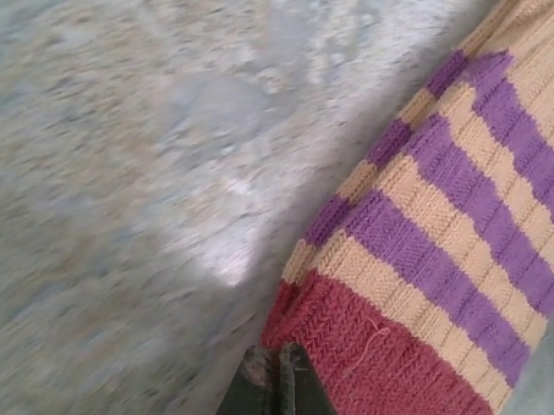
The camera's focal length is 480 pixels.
Need depth of pixel (x=76, y=100) from the camera. No need to be exact. Tell me briefly.
Its depth is about 8 cm.
How far back from the lens is pixel (x=164, y=48)? No need to be exact. Tell me briefly.
Looks like 8 cm.
Is it the case that pixel (x=122, y=70) is closer to the camera than pixel (x=541, y=166)? Yes or no?
yes
How much distance separates the camera from pixel (x=440, y=254)? No need to be exact. Tell me briefly.
Close to 11 cm.
What's the camera depth reading for pixel (x=184, y=261)? No need to be exact. Tell me briefly.
I'd say 9 cm.
distance from camera to pixel (x=104, y=366)? No need to be exact. Tell me briefly.
Close to 9 cm.
